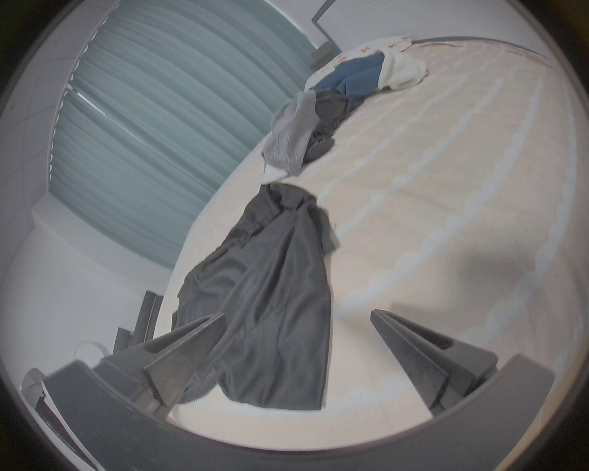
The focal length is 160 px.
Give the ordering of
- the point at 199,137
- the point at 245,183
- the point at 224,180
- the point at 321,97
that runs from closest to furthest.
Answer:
the point at 321,97 → the point at 245,183 → the point at 199,137 → the point at 224,180

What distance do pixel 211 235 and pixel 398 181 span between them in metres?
0.613

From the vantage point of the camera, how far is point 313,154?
0.956ft

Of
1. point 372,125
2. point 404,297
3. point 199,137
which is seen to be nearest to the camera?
point 404,297

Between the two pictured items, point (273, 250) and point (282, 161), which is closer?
point (273, 250)

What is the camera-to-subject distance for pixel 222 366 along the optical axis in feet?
0.599

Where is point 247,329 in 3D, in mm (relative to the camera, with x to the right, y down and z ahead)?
(-62, 125, 188)

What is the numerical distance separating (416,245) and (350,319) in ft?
0.275

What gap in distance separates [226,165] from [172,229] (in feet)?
3.692

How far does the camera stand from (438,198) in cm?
11.3

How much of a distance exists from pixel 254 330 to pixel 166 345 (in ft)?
0.498

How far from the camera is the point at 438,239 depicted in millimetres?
101

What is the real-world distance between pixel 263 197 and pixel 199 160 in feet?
4.893

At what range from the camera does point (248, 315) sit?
19.9 centimetres

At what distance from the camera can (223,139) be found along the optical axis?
4.103 feet

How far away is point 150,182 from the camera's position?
1288mm

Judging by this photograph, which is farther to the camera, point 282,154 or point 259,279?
point 282,154

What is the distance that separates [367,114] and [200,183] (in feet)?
5.458

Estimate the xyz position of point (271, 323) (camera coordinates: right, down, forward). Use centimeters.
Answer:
(-2.7, 10.2, 17.0)

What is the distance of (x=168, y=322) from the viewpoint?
50.7cm

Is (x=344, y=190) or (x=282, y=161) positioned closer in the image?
(x=344, y=190)

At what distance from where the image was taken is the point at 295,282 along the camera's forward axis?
0.182 metres

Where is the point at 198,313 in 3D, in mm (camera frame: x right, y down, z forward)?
(-228, 185, 319)
